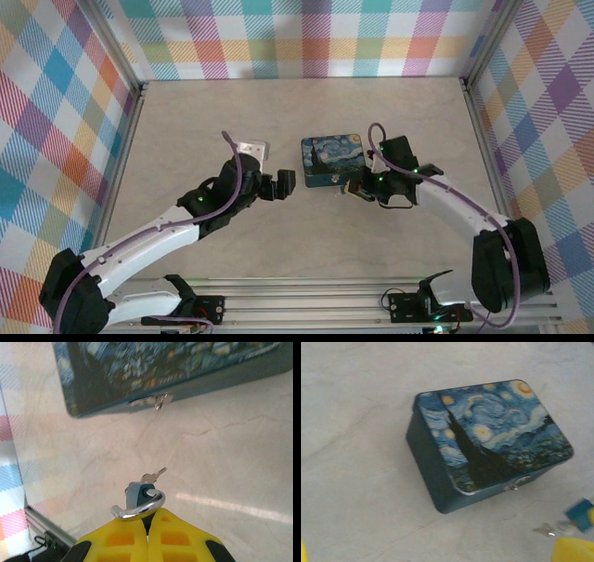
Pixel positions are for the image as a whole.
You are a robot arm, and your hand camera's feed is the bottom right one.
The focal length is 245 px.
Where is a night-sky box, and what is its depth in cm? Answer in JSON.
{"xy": [486, 442], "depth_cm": 26.7}
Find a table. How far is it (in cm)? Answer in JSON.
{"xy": [325, 433], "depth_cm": 30.7}
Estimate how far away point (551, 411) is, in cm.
44.2
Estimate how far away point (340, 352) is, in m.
0.38
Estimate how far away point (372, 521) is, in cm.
27.0
